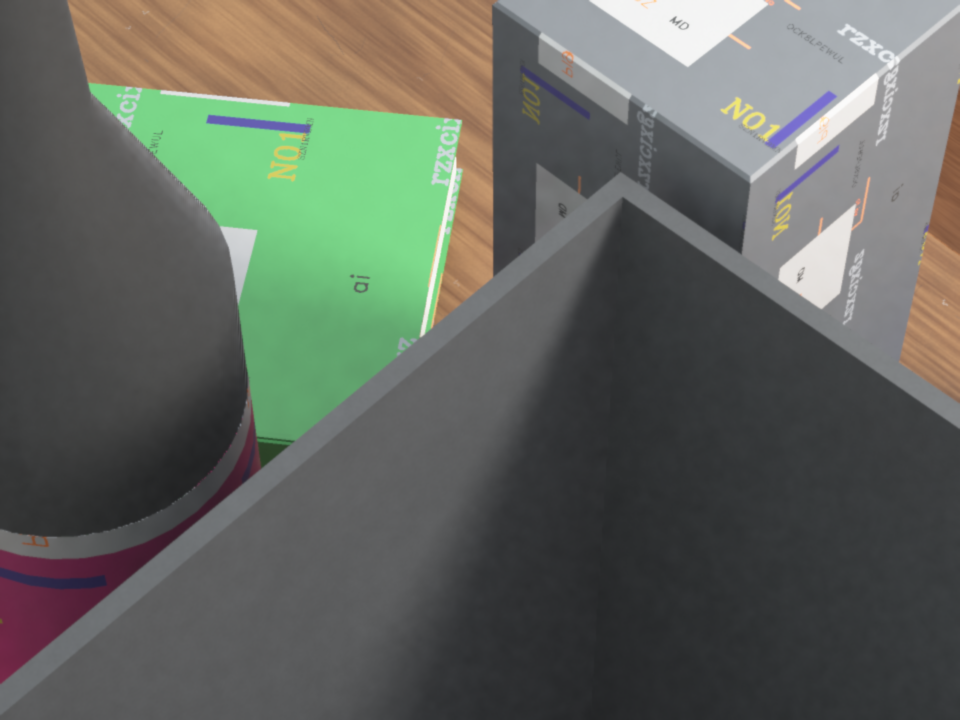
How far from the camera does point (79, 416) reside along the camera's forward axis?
478 mm

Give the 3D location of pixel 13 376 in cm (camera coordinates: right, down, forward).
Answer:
(-9.1, 0.3, 47.2)

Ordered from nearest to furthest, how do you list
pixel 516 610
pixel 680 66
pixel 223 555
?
pixel 223 555
pixel 680 66
pixel 516 610

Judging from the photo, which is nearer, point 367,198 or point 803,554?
point 803,554

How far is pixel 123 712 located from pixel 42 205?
0.096 meters

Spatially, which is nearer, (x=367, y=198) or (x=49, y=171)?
(x=49, y=171)

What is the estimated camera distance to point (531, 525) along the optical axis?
531 millimetres

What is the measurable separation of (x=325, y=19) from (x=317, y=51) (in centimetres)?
1.5

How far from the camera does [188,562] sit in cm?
42.2

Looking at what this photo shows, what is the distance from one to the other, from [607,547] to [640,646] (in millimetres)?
34

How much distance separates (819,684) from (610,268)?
0.114 metres

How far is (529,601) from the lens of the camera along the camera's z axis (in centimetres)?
55.6

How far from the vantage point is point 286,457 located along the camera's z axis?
43.4 cm

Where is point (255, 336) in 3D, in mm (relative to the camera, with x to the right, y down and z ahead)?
(-65, -7, 699)

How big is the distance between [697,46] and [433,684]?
0.156 m

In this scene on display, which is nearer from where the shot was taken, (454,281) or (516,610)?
(516,610)

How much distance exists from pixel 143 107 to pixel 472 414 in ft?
1.018

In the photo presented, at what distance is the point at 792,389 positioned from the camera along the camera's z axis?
0.469m

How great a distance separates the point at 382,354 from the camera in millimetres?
695

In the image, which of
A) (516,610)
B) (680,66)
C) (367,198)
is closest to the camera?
(680,66)

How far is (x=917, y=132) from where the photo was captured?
20.24 inches

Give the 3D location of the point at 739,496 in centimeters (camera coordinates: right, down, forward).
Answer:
(5.5, 2.9, 51.0)

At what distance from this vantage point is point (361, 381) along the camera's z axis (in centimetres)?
68.9
